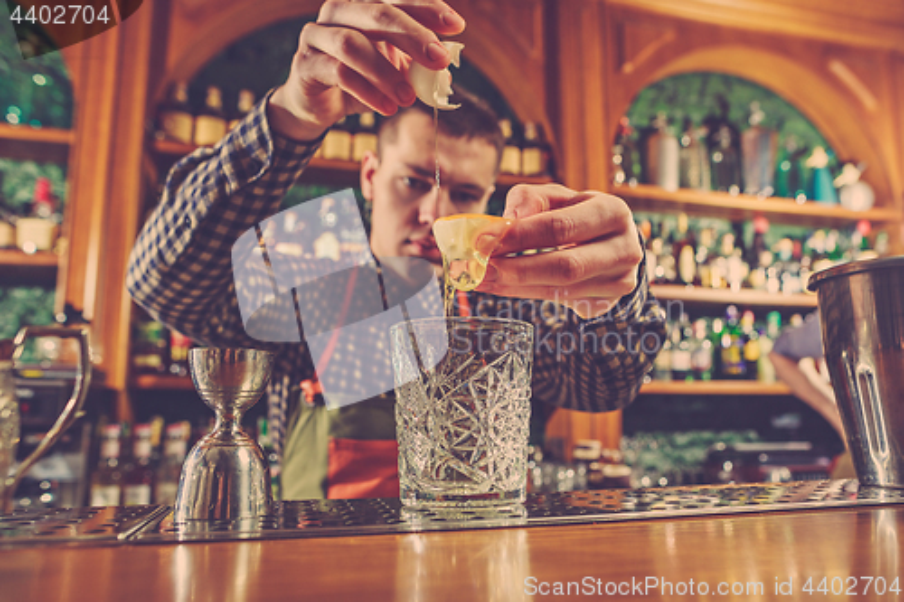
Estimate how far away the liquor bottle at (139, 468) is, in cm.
215.0
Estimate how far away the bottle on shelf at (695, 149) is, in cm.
301.2
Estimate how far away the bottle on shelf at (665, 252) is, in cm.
292.4
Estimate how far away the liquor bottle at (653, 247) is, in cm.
294.3
